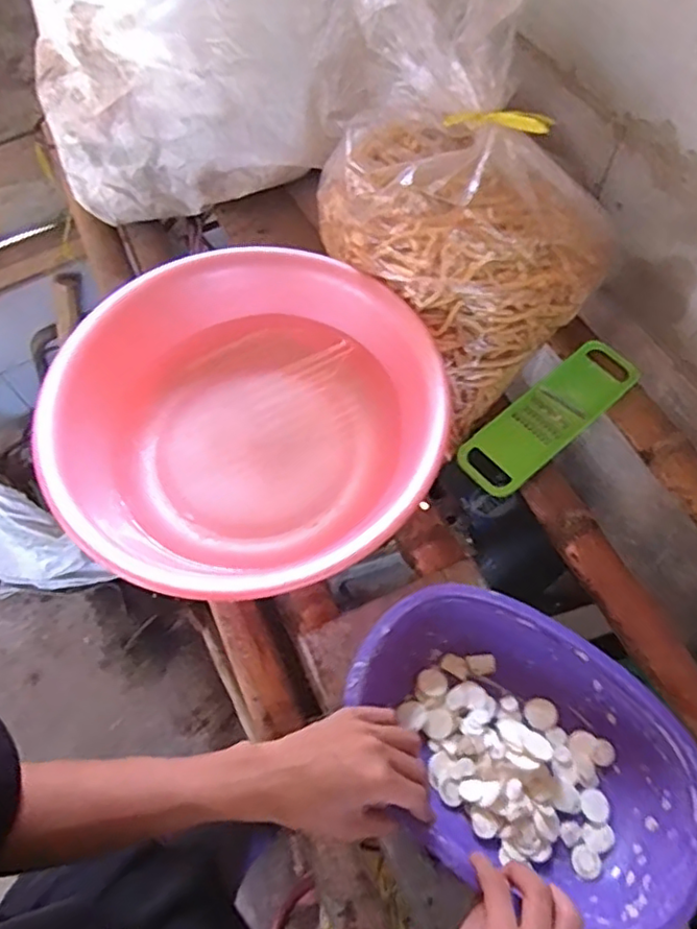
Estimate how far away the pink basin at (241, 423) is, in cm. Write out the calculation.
Endpoints: (33, 423), (450, 423)
Physical size: about 44.6 cm
Apparent size = 450 - 33 = 417 px
Focal length: about 640 px
Distance from the camera = focal length * physical size / apparent size = 640 * 44.6 / 417 = 68.5 cm
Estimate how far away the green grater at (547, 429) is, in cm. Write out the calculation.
Endpoints: (473, 482), (618, 354)
Physical size: about 23.4 cm
Apparent size = sqrt((618 - 473)^2 + (482 - 354)^2) = 193 px
Distance from the camera = focal length * physical size / apparent size = 640 * 23.4 / 193 = 77.6 cm
